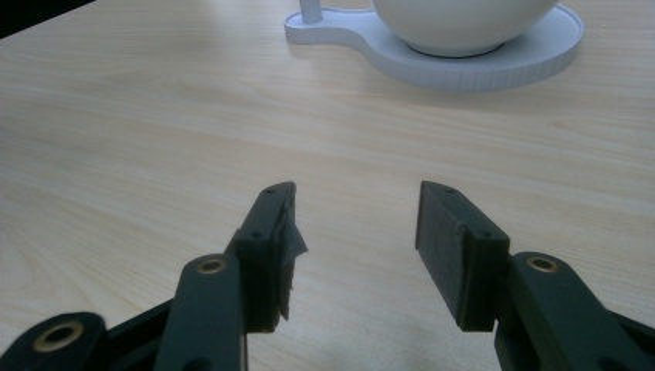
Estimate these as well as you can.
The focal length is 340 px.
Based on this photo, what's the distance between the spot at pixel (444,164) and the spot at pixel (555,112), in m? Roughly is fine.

approx 0.08m

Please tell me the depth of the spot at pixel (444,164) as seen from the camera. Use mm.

Its depth is about 184mm.

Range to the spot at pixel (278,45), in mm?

Maybe 320mm.

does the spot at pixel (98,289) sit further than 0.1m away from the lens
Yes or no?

yes

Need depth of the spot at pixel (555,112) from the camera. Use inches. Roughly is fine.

8in or so.

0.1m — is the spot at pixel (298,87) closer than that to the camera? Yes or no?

no

